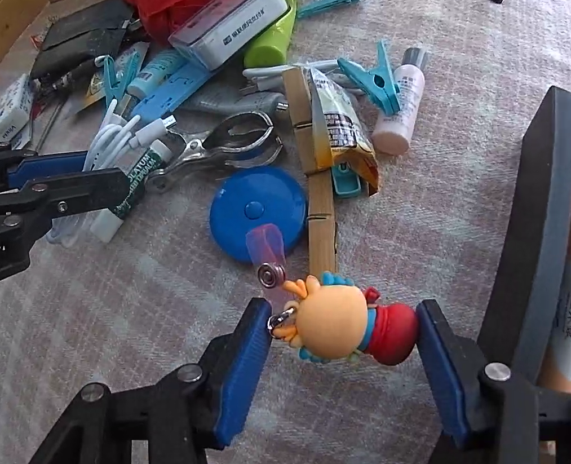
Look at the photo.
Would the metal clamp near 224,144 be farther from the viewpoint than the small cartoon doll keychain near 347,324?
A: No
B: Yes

B

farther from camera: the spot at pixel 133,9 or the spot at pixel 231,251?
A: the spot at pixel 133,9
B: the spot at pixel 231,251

A

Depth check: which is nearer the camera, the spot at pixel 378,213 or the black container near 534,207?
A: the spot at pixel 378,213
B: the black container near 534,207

B

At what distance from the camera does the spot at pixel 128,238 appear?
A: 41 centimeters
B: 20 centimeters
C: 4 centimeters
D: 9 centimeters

B

